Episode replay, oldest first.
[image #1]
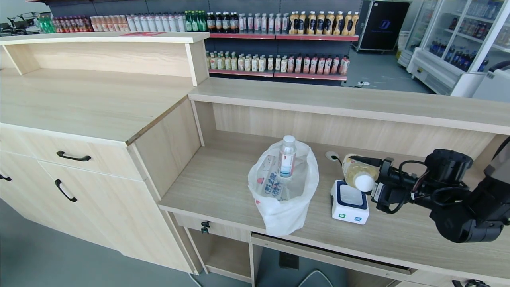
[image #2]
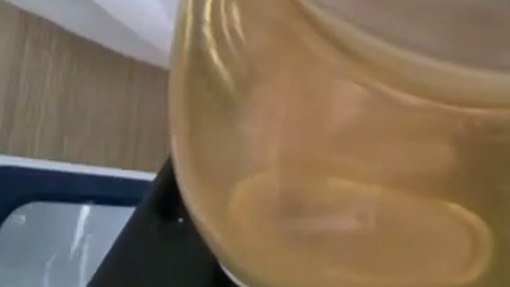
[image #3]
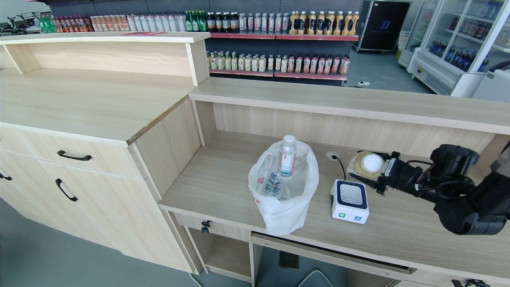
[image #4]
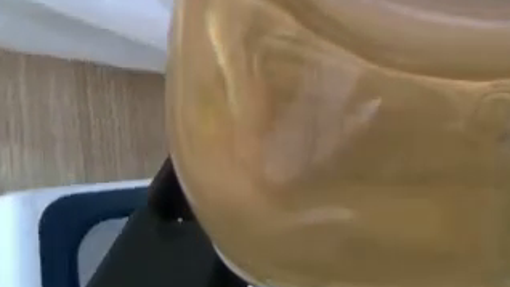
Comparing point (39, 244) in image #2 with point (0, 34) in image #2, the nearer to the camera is point (39, 244) in image #2.
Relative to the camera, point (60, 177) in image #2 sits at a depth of 215 millimetres.
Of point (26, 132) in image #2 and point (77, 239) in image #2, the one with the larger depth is point (26, 132) in image #2.
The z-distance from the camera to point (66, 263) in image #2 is 214 millimetres.
